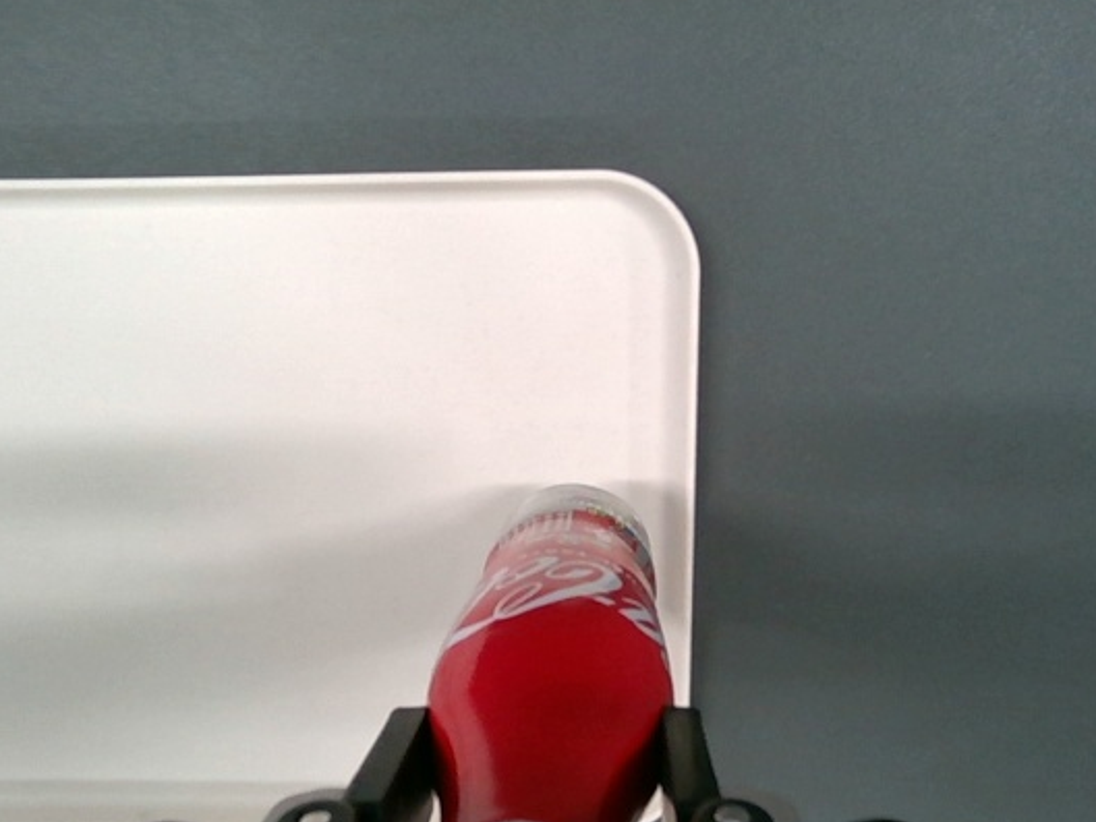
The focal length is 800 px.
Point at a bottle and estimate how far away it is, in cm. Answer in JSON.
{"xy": [550, 690], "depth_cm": 14.1}
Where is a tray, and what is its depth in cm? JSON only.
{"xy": [237, 421], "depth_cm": 30.6}
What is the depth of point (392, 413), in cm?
30.5
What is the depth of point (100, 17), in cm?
27.0
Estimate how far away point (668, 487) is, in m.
0.310
